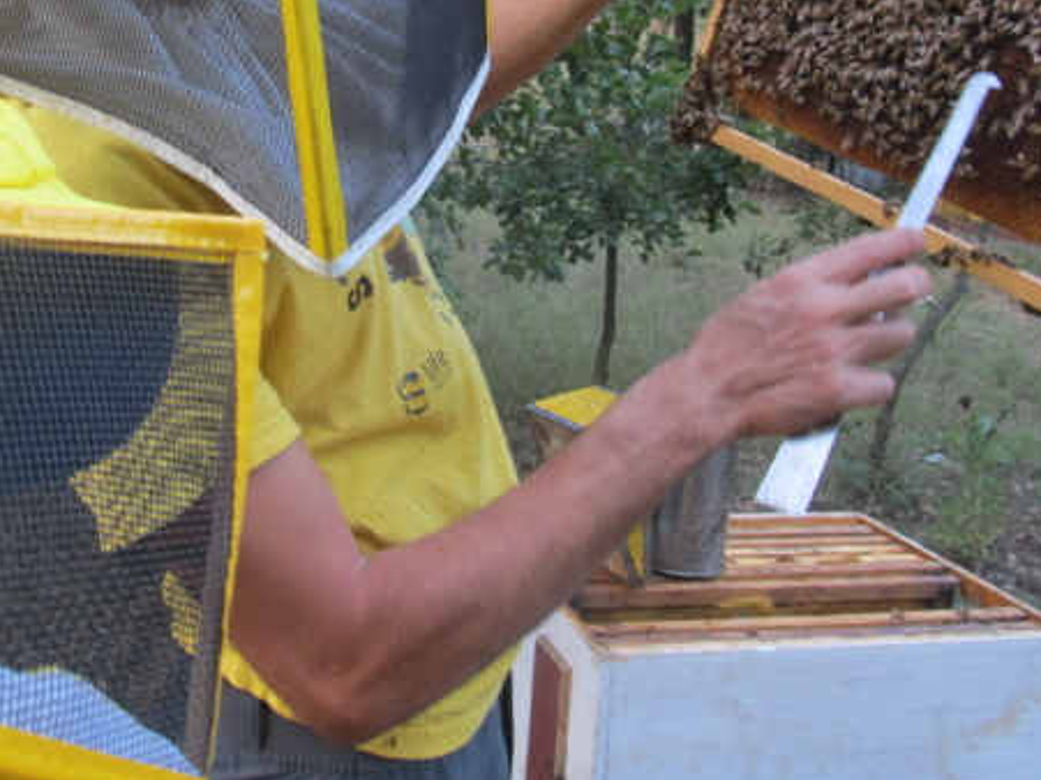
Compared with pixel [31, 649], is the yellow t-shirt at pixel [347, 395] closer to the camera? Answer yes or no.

No

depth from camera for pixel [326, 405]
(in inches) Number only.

41.1

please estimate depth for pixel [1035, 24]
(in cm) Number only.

121.4

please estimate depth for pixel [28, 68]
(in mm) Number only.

991

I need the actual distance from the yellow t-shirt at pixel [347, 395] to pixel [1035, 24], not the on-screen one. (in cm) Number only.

60.5

